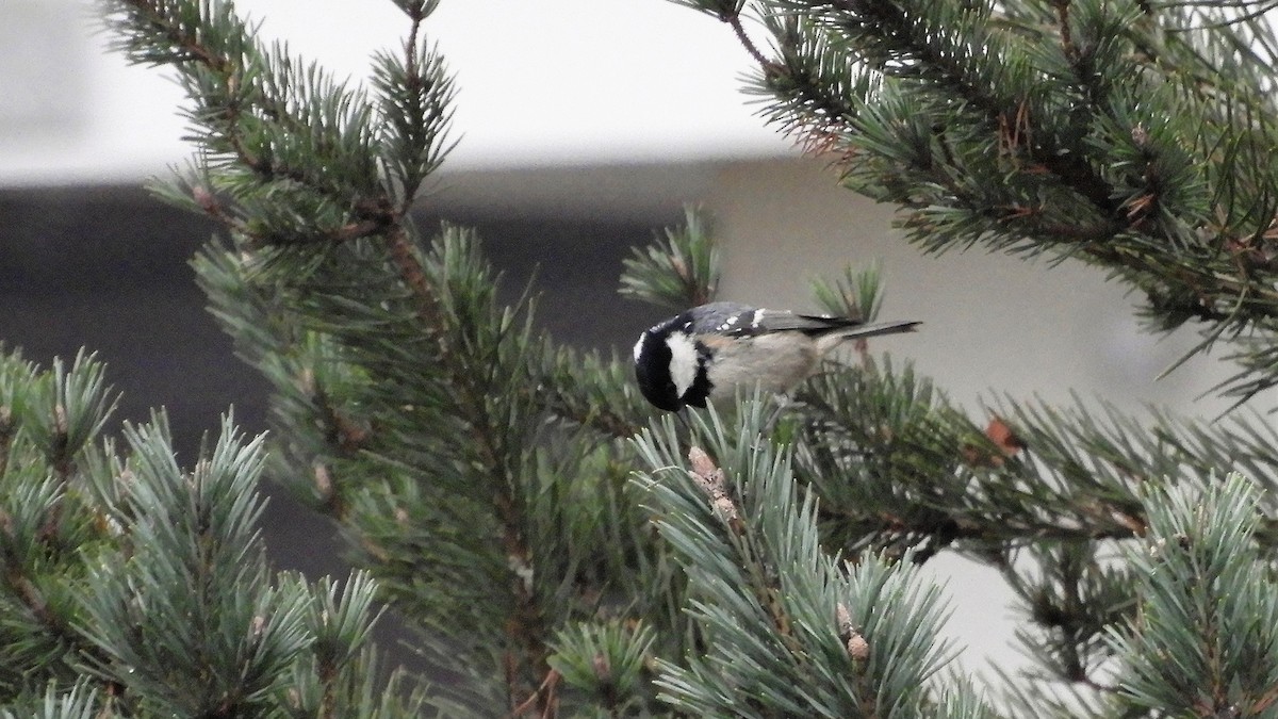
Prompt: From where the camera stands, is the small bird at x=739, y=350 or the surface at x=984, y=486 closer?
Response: the surface at x=984, y=486

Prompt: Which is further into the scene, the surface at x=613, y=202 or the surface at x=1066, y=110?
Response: the surface at x=613, y=202

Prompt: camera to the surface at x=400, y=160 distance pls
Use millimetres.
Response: 490 millimetres

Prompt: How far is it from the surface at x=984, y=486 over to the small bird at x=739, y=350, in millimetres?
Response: 202 millimetres

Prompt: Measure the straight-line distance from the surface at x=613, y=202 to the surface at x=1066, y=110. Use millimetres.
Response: 456 millimetres

